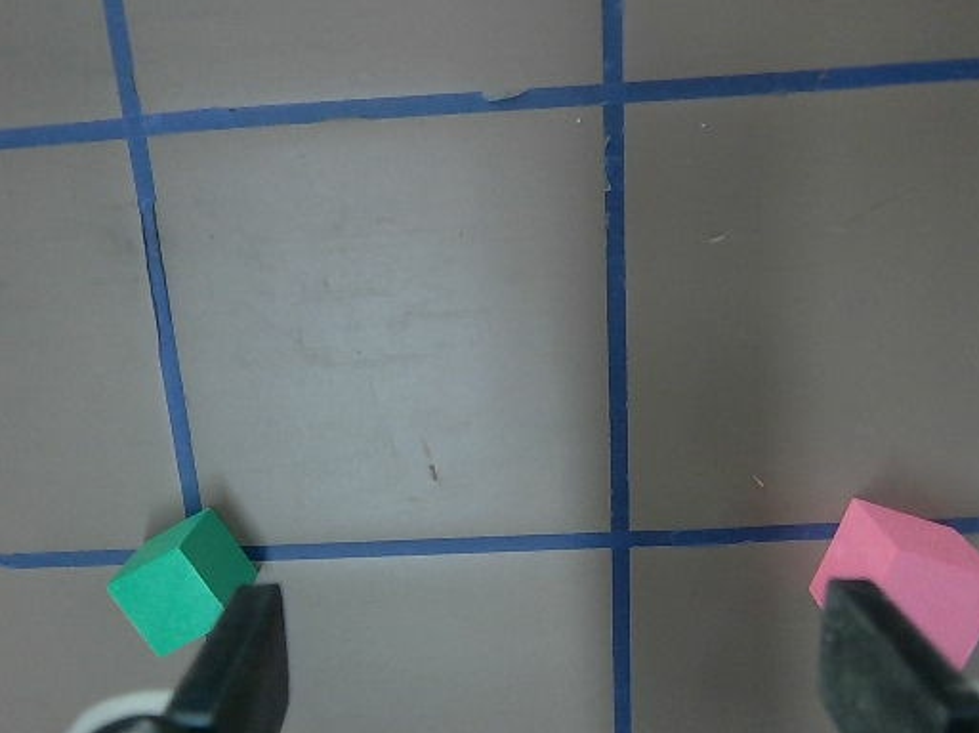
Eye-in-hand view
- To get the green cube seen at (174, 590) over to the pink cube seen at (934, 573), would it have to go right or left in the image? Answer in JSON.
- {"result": "right"}
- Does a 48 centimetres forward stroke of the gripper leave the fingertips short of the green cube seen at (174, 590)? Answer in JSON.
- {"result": false}
